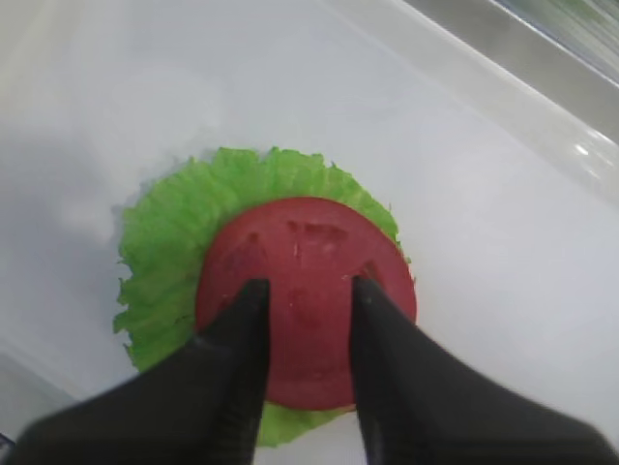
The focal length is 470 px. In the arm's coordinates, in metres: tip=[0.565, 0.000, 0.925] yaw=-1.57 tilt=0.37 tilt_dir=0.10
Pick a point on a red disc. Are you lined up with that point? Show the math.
Red disc: pixel (305, 252)
Spot straight below the gripper: (315, 282)
Gap right in the picture ≈ -0.004 m
Gap up in the picture ≈ 0.011 m
Picture right, in the arm's axes = (cos(yaw), sin(yaw)) = (cos(-1.57), sin(-1.57)) = (0.001, -1.000)
Picture up, in the arm's axes = (-sin(yaw), cos(yaw)) = (1.000, 0.001)
Move = gap right × picture right + gap up × picture up = -0.004 × (0.001, -1.000) + 0.011 × (1.000, 0.001) = (0.011, 0.004) m
New position = tip + move = (0.565, 0.000) + (0.011, 0.004) = (0.576, 0.004) m
Length of the move = √(0.011² + 0.004²) = 0.012 m
Lined up (within 0.02 m)? 0.012 < 0.02, so yes
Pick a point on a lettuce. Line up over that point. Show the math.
Lettuce: pixel (159, 246)
Spot straight below the gripper: (315, 282)
Gap right in the picture ≈ -0.063 m
Gap up in the picture ≈ 0.013 m
Picture right, in the arm's axes = (cos(yaw), sin(yaw)) = (cos(-1.57), sin(-1.57)) = (0.001, -1.000)
Picture up, in the arm's axes = (-sin(yaw), cos(yaw)) = (1.000, 0.001)
Move = gap right × picture right + gap up × picture up = -0.063 × (0.001, -1.000) + 0.013 × (1.000, 0.001) = (0.013, 0.063) m
New position = tip + move = (0.565, 0.000) + (0.013, 0.063) = (0.578, 0.063) m
Length of the move = √(0.013² + 0.063²) = 0.064 m
Lined up to begin with (within 0.02 m)? 0.064 ≥ 0.02, so no
